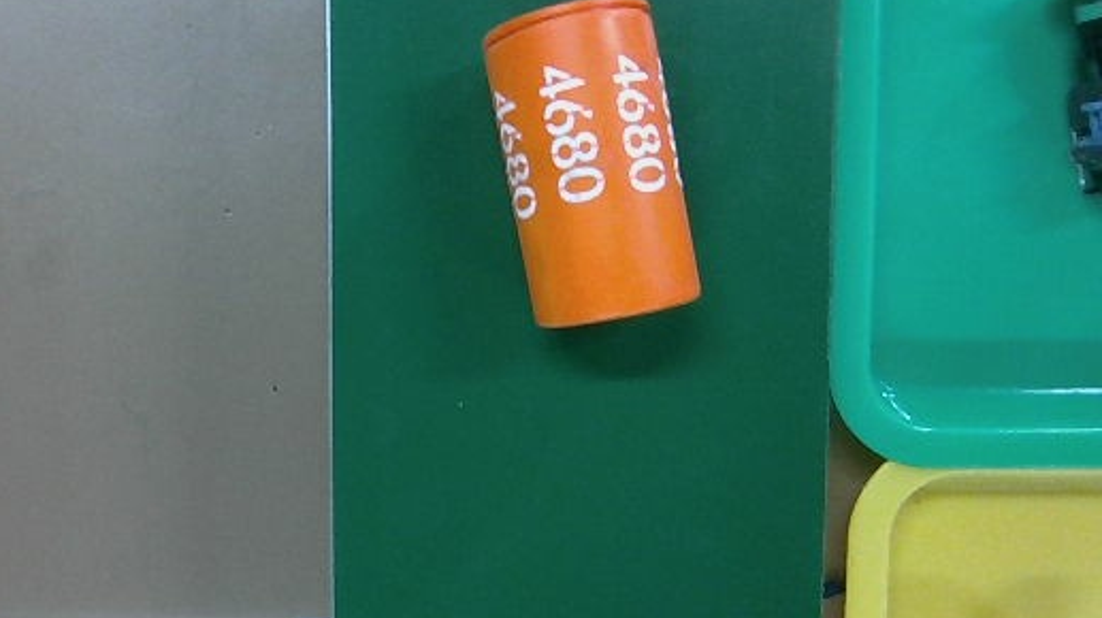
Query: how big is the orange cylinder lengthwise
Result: 3.2 in
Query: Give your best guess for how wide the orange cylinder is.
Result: 1.8 in
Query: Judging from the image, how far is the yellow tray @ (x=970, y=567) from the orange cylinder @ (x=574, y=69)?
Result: 9.9 in
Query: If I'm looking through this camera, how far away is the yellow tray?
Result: 14.4 in
